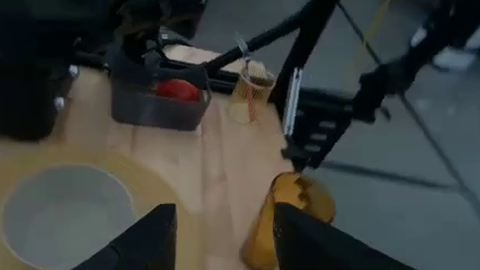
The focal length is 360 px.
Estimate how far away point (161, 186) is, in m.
0.62
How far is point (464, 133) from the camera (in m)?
2.91
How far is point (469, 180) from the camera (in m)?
2.44
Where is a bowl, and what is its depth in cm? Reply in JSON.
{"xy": [69, 206], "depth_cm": 53.0}
